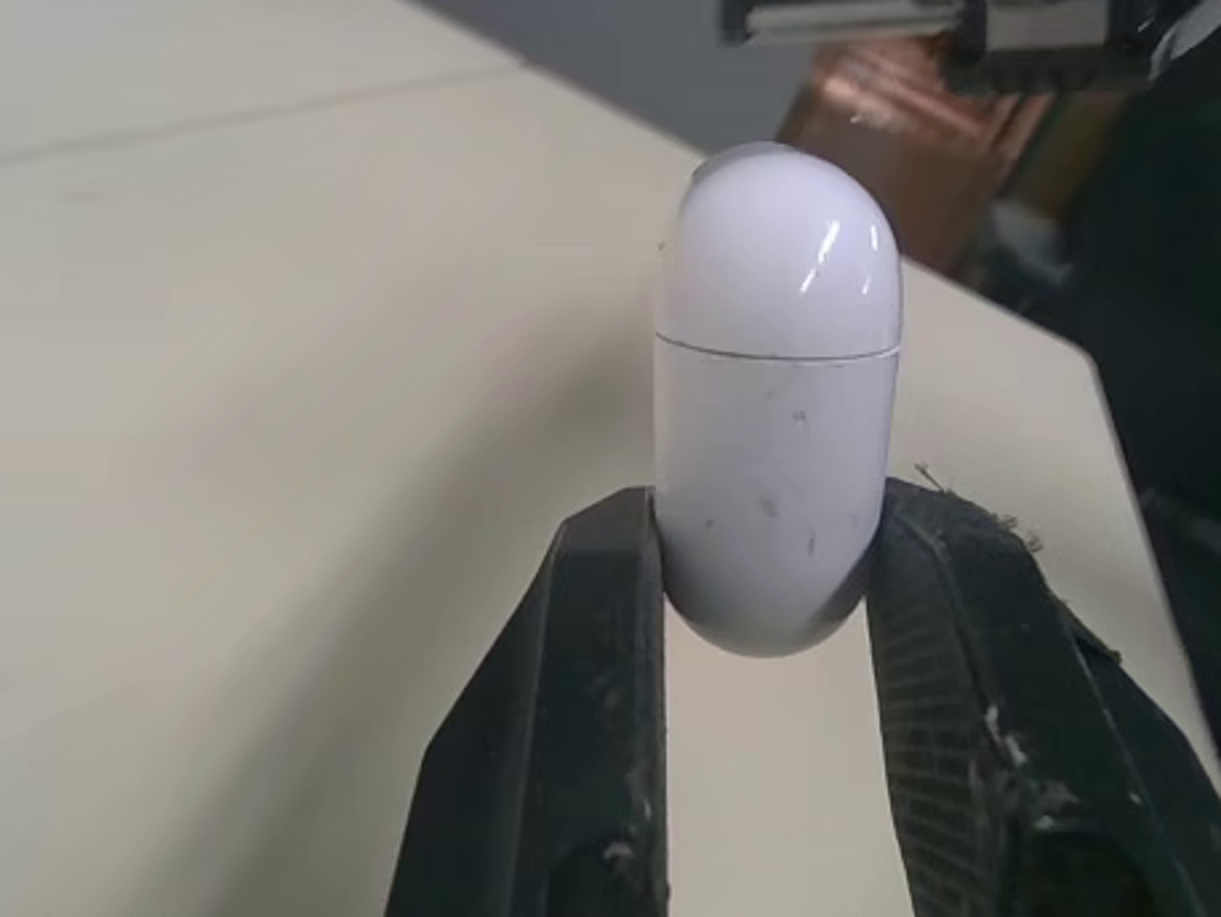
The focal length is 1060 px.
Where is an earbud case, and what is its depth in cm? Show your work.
Pixel: (774, 390)
Endpoints: (778, 145), (778, 654)
Size in pixels = 654 - 145 = 509 px
Actual size ≈ 4.2 cm
Distance = focal length · actual size / size in pixels = 1060 · 4.2 / 509 = 8.7 cm
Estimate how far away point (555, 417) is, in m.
0.310
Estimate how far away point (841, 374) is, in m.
0.081
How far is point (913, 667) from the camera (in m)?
0.077
